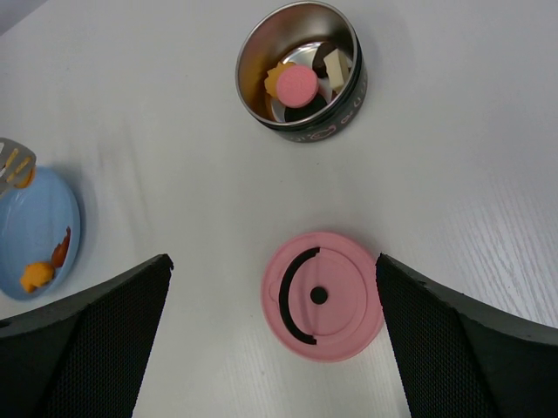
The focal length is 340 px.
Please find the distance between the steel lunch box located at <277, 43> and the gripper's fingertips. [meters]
0.276
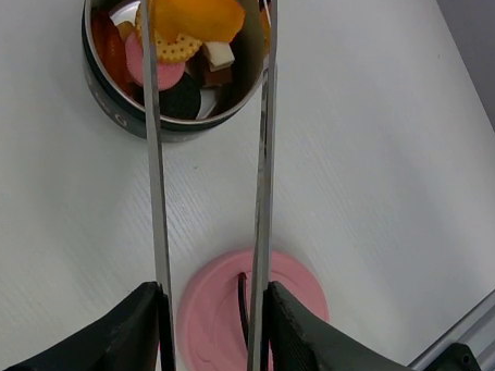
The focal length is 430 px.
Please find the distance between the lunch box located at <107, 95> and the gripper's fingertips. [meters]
0.167
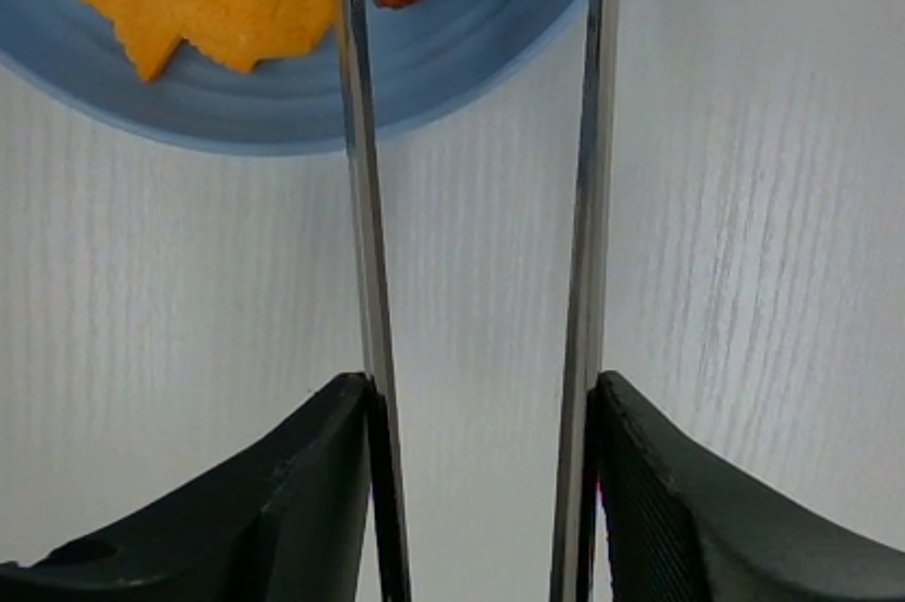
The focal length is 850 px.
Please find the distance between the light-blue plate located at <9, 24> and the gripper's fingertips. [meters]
0.152
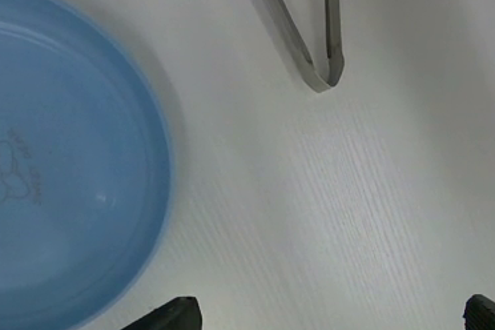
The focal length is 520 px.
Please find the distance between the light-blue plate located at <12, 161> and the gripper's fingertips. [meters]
0.240
